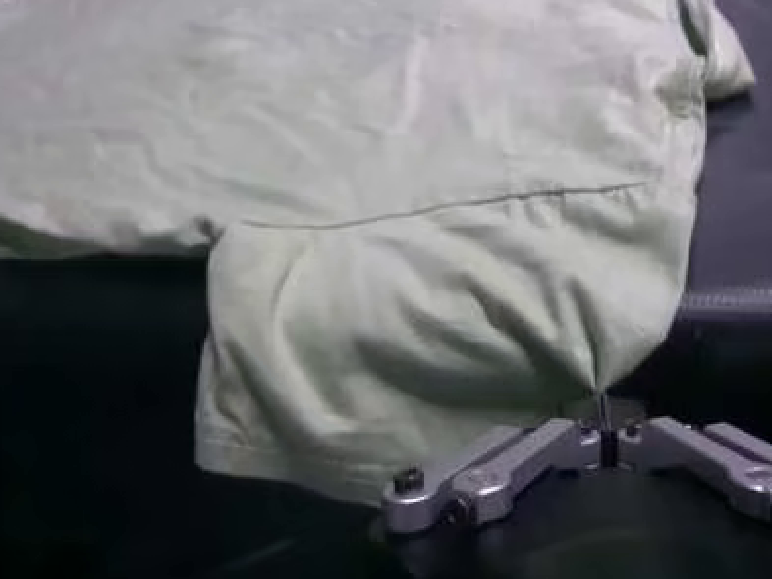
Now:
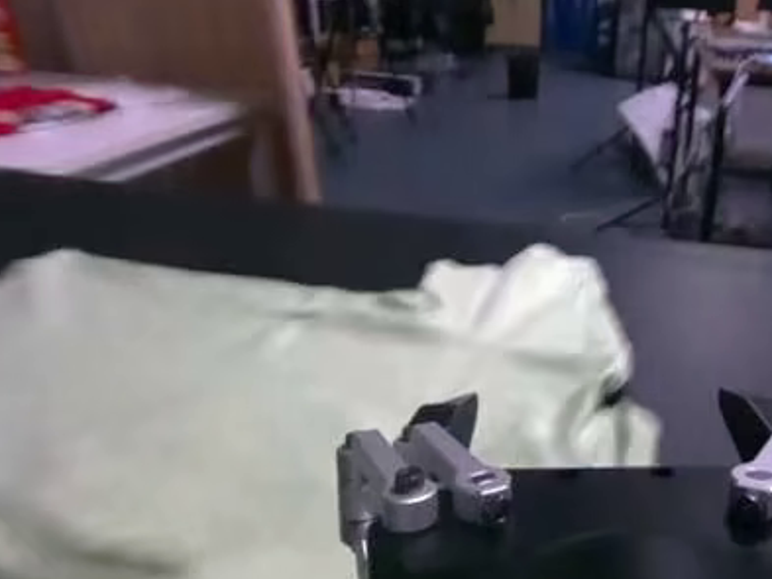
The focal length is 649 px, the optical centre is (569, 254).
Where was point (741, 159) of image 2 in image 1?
out of view
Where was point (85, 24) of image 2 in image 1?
out of view
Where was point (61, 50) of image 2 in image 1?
out of view
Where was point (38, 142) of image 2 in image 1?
out of view
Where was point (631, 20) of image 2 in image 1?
out of view
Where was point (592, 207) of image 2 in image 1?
out of view
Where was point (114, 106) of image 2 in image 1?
out of view
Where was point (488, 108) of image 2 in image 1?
out of view
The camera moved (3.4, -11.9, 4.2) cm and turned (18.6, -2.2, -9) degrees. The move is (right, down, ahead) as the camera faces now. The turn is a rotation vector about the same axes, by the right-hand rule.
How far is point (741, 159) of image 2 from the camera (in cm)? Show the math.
Match in image 1: out of view, so can't triangulate
Estimated depth ≈ 377.5 cm
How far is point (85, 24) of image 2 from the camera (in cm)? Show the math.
Match in image 1: out of view, so can't triangulate
Estimated depth ≈ 145.0 cm
